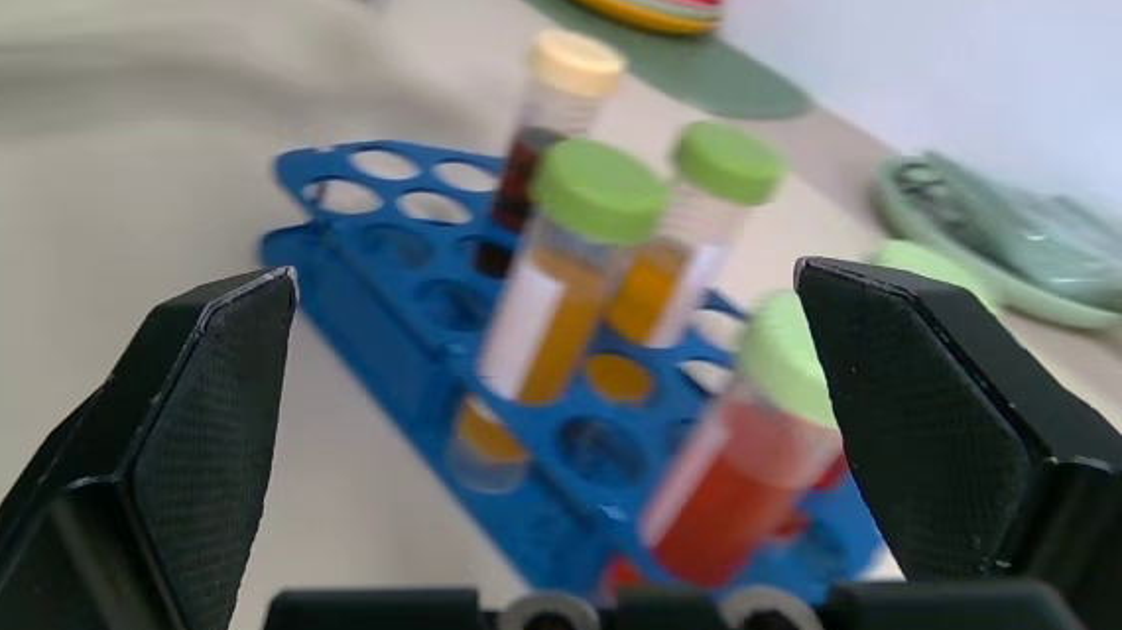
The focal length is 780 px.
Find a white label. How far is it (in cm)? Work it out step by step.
Pixel: (534, 292)
Edges: (495, 318), (544, 336)
Apparent size = sqrt((544 - 495)^2 + (336 - 318)^2) = 52 px
Actual size ≈ 1.6 cm
Distance = focal length * actual size / apparent size = 780 * 1.6 / 52 = 24.0 cm
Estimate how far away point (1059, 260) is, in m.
0.500
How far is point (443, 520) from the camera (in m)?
0.245
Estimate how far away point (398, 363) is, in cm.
25.9
